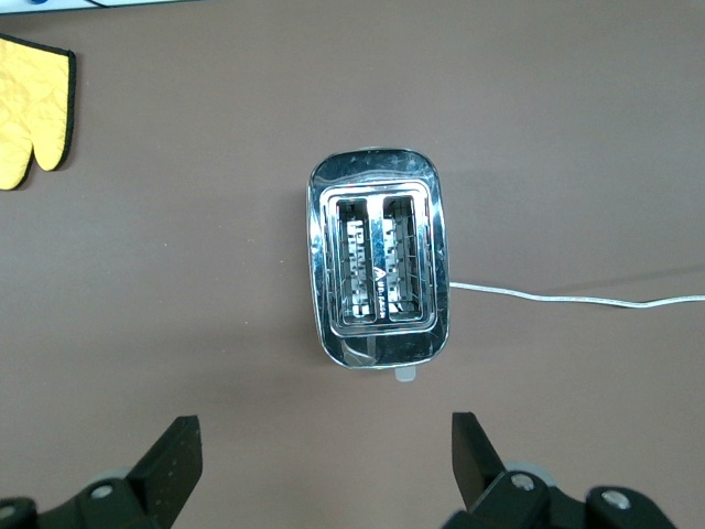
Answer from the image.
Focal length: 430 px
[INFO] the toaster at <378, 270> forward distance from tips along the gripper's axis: 32.2 centimetres
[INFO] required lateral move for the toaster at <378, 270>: right
